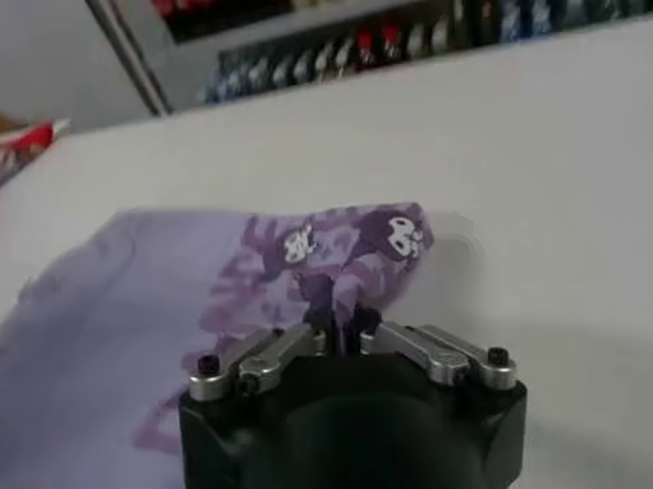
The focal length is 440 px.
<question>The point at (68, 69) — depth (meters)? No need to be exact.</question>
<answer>2.34 meters</answer>
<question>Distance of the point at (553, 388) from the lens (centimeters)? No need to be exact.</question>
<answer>19 centimeters</answer>
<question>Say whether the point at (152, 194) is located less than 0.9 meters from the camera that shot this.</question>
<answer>yep</answer>
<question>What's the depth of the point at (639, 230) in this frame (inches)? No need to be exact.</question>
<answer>9 inches</answer>
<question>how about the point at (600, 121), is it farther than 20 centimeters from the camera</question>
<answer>yep</answer>
